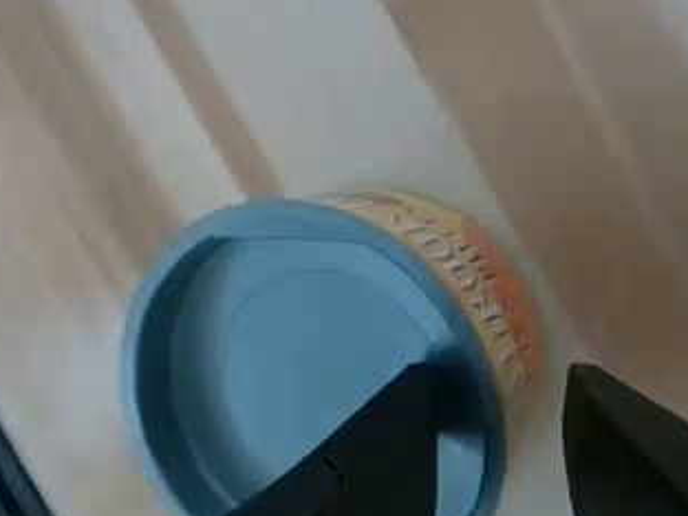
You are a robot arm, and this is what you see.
**Question:** What's the z-distance of point column 598, row 435 from the camera, in mm? Leave out the unit.
**Answer:** 83

**Question:** How far away does point column 684, row 5 sit from the point where this was shot, in mm? Leave out the unit.
**Answer:** 104

**Question:** Distance from camera: which is greater, point column 481, row 316 or point column 47, row 362?
**Answer:** point column 47, row 362

**Question:** From the viewpoint of this shot, is point column 168, row 261 under 200 mm away? Yes or no?
**Answer:** Yes

**Question:** Please tell me the depth of point column 184, row 272 as seen from the camera. Answer in mm. Leave out the unit.
**Answer:** 122

**Question:** Say the depth of point column 371, row 318. Answer in mm. Leave out the unit.
**Answer:** 114

**Question:** Next, the distance between point column 598, row 435 and point column 481, row 316. Answer in mm. Leave out the unit.
**Answer:** 27

